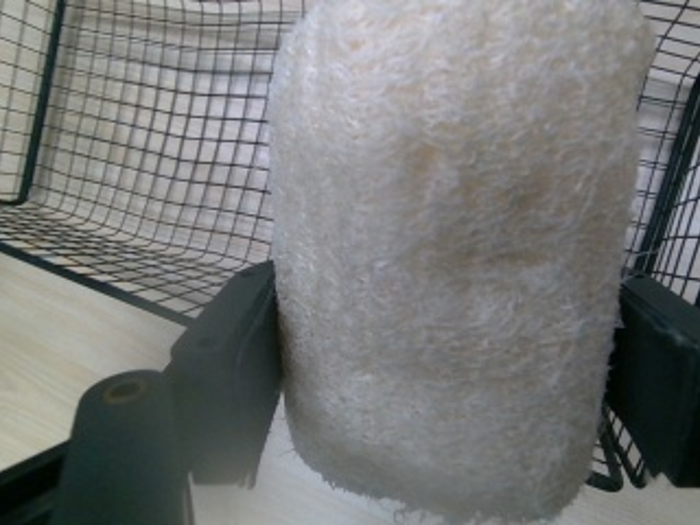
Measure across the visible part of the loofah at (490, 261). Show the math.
Physical size ≈ 5.3 cm
Edge pixels: (274, 261), (622, 261)
Size in the image = 622 − 274 = 348 px
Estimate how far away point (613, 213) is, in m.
0.064
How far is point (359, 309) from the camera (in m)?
0.069
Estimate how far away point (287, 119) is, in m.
0.065
